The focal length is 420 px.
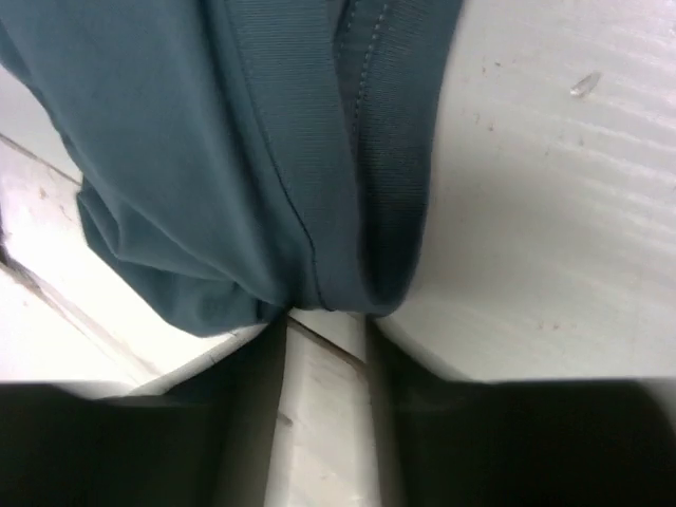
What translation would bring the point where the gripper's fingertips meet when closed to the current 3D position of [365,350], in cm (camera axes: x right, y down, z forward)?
(1.5, 1.8, 1.5)

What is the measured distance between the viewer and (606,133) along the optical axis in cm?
10.6

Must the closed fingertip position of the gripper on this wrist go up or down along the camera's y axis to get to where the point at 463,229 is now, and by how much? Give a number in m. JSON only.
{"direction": "up", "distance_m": 0.028}

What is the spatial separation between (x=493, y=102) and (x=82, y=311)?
10.53 inches

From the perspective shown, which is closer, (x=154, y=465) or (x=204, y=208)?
(x=154, y=465)

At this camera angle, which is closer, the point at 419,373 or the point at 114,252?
the point at 419,373

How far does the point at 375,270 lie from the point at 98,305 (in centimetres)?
19.8

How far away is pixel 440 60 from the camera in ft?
0.38

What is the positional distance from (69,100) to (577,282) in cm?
17.4

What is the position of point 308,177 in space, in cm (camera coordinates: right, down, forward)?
(-0.9, -2.3, 12.3)

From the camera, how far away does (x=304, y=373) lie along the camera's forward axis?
0.18 meters

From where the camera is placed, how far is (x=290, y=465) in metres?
0.21

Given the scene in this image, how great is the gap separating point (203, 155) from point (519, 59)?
93 mm

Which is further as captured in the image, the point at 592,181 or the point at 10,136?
the point at 10,136

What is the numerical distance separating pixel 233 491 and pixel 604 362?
0.358ft

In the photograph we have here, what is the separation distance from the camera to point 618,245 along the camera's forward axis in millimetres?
112

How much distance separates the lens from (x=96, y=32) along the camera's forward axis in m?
0.13

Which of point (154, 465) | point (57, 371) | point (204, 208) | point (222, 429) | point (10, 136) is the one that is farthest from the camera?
point (57, 371)

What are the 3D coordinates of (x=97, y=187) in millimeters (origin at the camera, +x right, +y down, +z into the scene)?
(-90, -26, 153)

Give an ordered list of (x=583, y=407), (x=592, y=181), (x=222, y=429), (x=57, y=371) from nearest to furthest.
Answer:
(x=583, y=407)
(x=222, y=429)
(x=592, y=181)
(x=57, y=371)

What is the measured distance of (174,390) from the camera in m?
0.07

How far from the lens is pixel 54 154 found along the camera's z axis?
0.23 meters

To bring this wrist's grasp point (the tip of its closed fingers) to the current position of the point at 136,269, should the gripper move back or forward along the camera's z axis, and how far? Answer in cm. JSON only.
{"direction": "forward", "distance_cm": 2.0}

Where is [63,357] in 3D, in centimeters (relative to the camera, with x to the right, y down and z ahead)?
(-20.2, 7.4, 30.2)

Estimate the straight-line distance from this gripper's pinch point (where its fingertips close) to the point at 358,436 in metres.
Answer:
0.07

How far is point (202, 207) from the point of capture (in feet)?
0.44
